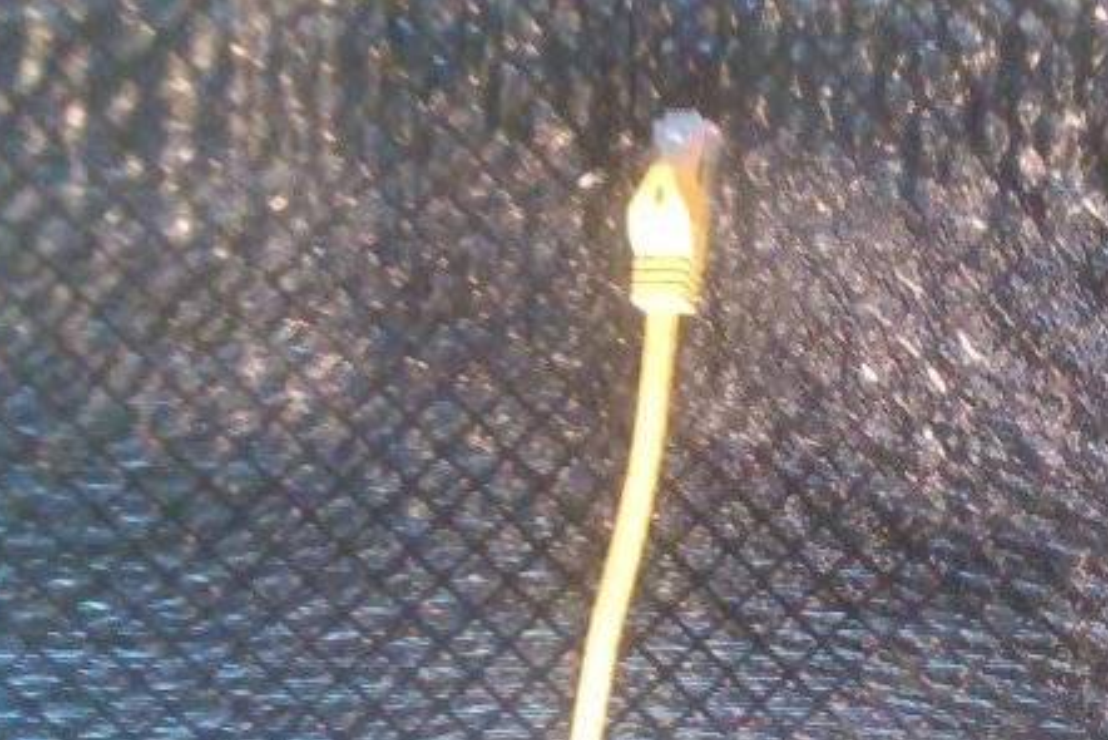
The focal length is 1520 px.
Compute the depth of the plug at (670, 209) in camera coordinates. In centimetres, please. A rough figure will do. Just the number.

29

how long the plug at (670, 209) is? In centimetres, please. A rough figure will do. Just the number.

4

